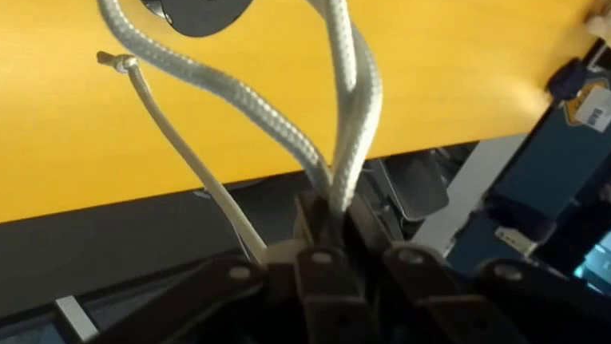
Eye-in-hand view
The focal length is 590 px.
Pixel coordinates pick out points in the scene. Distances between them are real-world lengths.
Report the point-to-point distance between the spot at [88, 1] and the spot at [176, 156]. 0.40 m
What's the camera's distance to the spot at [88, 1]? 0.76 m
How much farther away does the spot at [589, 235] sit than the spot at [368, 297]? 6.17 m
